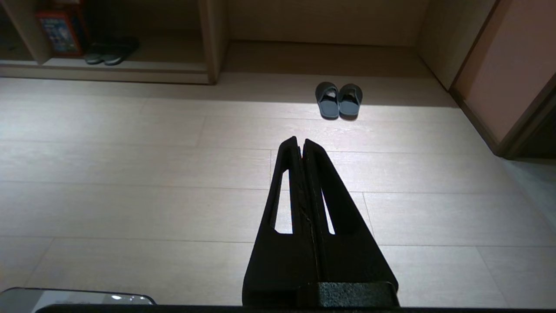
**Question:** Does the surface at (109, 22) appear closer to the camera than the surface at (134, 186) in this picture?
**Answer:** No.

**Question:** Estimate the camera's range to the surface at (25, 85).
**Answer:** Around 1.31 metres.

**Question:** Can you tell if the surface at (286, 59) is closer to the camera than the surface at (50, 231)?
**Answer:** No.

